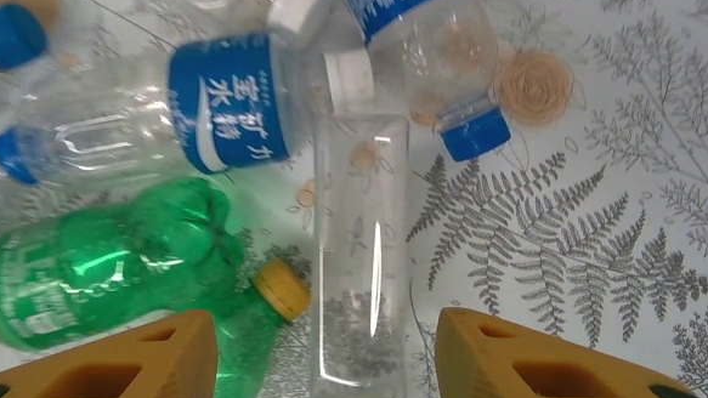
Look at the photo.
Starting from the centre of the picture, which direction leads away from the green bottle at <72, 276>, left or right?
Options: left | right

right

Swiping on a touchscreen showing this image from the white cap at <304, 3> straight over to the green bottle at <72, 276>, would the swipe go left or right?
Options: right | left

left

